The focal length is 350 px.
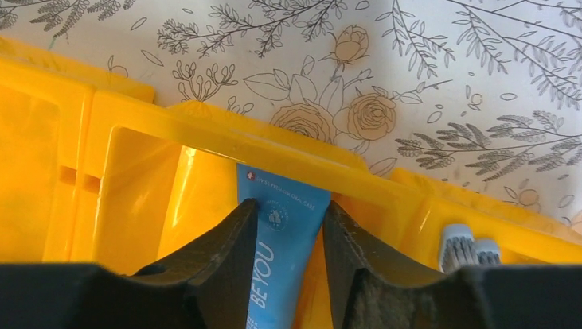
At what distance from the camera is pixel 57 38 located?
0.188 metres

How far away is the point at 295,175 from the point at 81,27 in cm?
15.1

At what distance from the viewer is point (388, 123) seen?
190 millimetres

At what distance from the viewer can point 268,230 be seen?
0.472 ft

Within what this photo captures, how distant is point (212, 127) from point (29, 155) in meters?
0.153

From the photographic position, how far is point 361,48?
18.0 centimetres

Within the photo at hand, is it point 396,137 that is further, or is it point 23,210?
point 23,210

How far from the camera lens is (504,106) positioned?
7.24 inches

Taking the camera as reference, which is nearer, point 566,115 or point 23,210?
point 566,115

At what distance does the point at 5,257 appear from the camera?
0.227 metres

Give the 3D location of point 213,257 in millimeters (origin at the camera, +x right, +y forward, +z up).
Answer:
(-19, 85, -23)

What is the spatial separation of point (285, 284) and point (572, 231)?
0.173 meters

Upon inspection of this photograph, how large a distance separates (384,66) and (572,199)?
135 millimetres

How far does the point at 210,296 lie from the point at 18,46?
7.75 inches

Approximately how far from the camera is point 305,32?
0.590 ft

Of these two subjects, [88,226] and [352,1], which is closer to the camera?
[88,226]

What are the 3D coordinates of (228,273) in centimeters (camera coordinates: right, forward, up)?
(-1.6, 8.9, -2.8)

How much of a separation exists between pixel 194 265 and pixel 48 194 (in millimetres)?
185

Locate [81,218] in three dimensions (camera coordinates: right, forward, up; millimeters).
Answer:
(-83, 135, -22)

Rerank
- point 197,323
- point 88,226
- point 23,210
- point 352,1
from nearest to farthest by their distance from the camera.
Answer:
1. point 197,323
2. point 88,226
3. point 352,1
4. point 23,210

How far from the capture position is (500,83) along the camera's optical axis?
181 millimetres

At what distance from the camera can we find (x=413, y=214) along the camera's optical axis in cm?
12.8

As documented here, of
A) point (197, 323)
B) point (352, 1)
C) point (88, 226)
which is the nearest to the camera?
point (197, 323)
